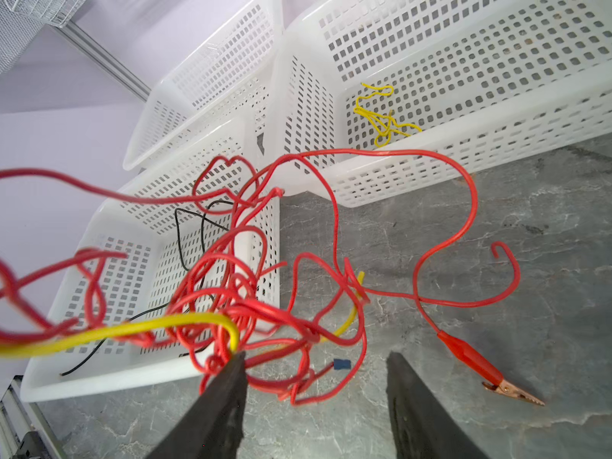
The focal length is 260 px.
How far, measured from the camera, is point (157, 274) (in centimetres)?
44.9

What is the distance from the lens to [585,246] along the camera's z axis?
0.174 m

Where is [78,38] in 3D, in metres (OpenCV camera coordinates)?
(-0.568, -0.449, 0.651)

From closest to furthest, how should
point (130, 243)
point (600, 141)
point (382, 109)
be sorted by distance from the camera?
point (600, 141)
point (382, 109)
point (130, 243)

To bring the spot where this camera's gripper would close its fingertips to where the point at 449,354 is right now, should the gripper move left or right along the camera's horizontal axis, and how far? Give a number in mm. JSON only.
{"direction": "right", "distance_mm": 107}

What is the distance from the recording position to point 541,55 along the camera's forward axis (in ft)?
0.773

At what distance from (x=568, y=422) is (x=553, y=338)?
4.4 centimetres

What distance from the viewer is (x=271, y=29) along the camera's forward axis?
1.637ft

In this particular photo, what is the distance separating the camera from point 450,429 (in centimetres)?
6.1

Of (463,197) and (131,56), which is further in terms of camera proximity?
(131,56)

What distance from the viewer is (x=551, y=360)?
16.4 cm

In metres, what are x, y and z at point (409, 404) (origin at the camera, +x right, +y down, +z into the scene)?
(0.029, 0.046, 0.072)

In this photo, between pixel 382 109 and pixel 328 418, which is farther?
pixel 382 109

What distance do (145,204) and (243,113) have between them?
0.238 meters

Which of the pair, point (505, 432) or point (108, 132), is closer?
point (505, 432)

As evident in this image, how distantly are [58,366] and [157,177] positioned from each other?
0.255m

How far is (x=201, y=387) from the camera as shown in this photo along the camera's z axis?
0.706 feet

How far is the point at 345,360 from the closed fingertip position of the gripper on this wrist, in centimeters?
15.5

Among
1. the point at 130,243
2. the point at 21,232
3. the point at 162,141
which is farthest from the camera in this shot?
the point at 21,232

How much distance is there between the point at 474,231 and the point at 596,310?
0.280 ft

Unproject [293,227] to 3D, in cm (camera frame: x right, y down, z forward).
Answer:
(-1.4, -0.4, 33.0)

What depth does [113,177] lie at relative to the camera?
2.439 ft

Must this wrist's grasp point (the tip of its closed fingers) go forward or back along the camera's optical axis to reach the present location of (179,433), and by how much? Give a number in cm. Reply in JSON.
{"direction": "back", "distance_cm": 3.4}

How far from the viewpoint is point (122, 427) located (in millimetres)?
359

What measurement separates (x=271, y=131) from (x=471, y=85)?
21.8 centimetres

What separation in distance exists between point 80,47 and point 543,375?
1027mm

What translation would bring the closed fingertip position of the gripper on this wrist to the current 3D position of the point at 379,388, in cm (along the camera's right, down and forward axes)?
(5.8, 7.3, 11.6)
